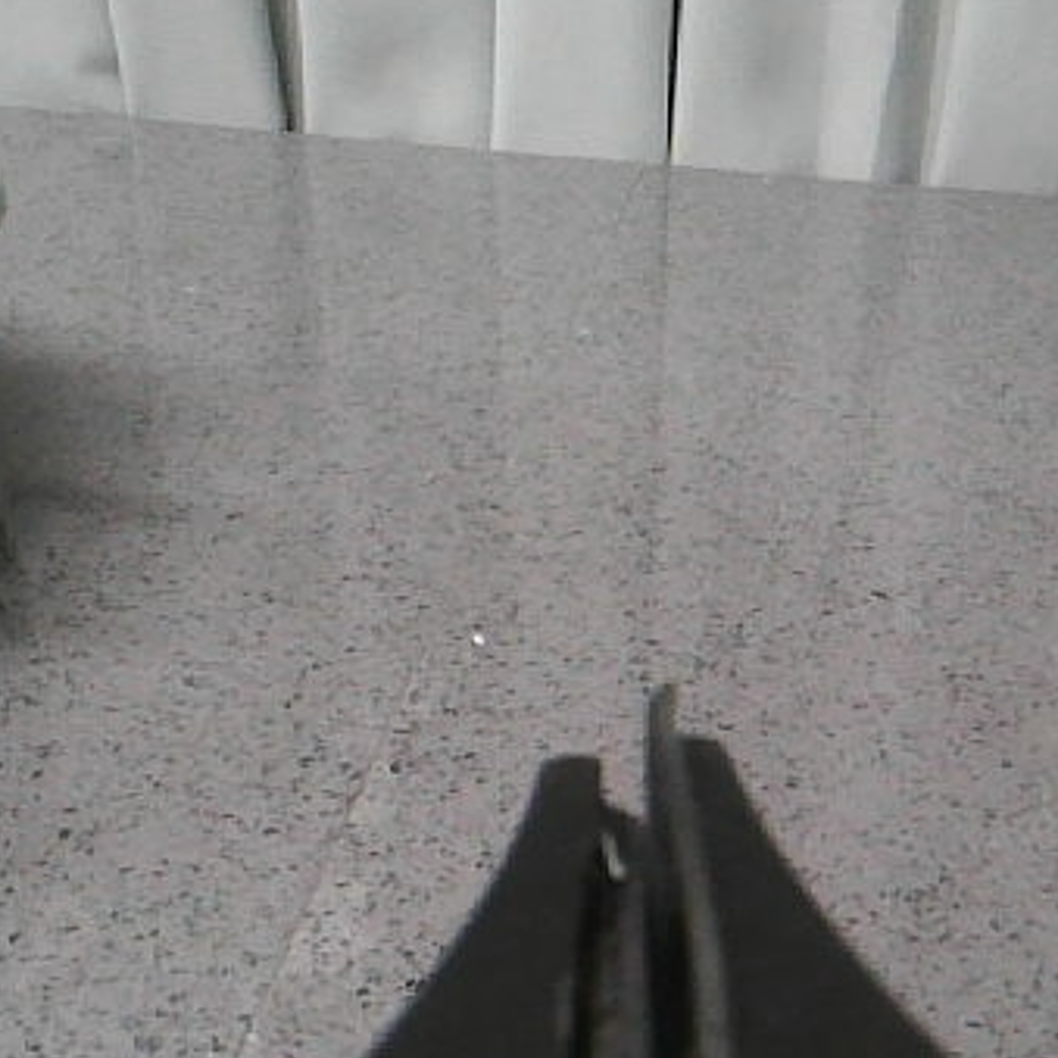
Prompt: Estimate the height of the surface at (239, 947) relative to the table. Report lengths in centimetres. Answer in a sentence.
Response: The surface at (239, 947) is 0.0 centimeters above the table.

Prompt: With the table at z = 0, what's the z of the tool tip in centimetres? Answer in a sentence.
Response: The fingertips are 17.0 centimeters off the table.

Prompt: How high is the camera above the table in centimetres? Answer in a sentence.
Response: The lens's height over the table is 25.6 centimeters.

